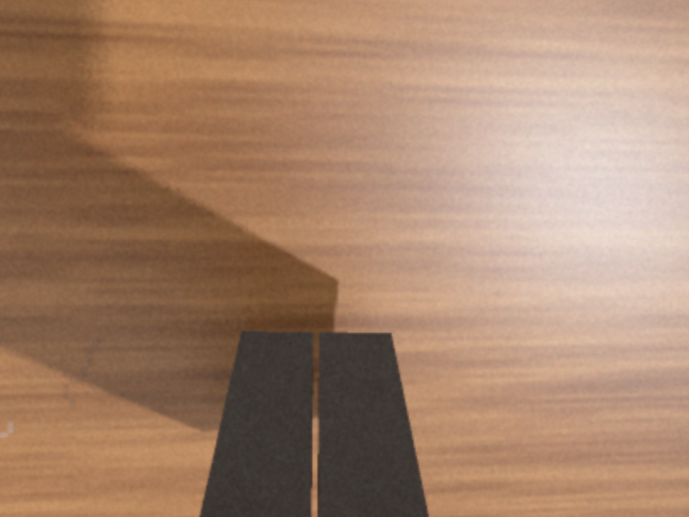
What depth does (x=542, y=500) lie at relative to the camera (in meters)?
0.131

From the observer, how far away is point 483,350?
11.9cm

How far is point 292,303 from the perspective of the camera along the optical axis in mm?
111

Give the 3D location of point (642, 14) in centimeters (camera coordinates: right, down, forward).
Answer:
(3.5, -2.9, 10.4)

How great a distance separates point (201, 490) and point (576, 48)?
0.245ft

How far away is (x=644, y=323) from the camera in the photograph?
0.122 metres

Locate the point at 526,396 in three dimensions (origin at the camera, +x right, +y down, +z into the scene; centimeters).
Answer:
(2.5, 1.9, 12.3)

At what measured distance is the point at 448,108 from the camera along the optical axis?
0.104m

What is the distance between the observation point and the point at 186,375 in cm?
11.2

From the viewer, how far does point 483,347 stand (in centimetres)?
11.8

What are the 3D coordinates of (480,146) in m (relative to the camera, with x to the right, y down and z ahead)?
(0.016, -0.014, 0.107)

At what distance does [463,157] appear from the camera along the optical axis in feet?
0.351

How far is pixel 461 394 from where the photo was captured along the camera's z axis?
0.396 feet
